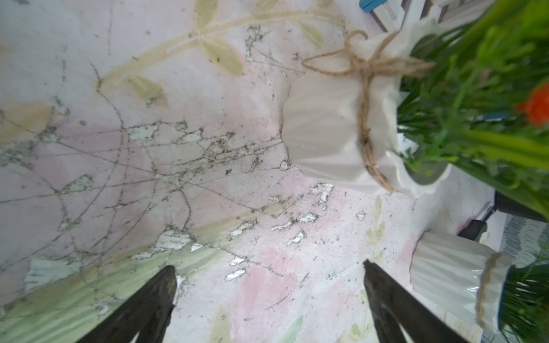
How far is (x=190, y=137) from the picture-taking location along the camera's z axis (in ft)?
0.388

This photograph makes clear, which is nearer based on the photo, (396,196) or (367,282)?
(367,282)

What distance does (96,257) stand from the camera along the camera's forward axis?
0.333ft

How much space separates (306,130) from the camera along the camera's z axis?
12.1 cm

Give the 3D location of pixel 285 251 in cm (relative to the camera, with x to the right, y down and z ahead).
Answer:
(1.2, 6.5, 16.0)

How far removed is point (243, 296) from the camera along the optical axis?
0.145 metres

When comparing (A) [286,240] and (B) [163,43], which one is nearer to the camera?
(B) [163,43]

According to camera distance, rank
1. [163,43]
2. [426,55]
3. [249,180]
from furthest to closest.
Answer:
1. [249,180]
2. [163,43]
3. [426,55]

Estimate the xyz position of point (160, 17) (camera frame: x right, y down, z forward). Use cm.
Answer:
(-6.0, -7.7, 10.5)

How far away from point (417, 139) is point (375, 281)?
2.41 inches

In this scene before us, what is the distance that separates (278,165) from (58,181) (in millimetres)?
122

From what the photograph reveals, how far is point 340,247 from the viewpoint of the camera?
19.1 centimetres

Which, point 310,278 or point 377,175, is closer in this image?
point 377,175

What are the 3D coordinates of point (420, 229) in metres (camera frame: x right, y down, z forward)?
(0.208, 0.082, 0.268)

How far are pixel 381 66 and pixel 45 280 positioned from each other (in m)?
0.181

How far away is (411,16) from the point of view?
7.27 inches

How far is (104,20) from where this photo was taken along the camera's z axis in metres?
0.094

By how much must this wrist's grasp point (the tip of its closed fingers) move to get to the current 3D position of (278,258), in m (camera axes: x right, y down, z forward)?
(0.006, 0.019, 0.062)

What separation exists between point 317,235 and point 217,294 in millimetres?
93

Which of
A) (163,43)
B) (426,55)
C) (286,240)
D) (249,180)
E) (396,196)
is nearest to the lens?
(426,55)

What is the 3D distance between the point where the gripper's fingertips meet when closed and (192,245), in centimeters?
5.9

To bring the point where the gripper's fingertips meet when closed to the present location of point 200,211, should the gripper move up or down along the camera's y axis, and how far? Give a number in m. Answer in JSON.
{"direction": "up", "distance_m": 0.024}

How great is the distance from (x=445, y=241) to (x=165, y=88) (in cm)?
34.8

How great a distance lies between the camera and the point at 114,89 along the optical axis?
99 millimetres

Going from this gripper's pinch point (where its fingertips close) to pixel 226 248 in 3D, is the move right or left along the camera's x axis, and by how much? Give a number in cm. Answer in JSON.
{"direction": "left", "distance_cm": 3.2}

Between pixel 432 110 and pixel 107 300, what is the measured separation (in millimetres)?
175

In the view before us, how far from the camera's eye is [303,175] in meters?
0.162
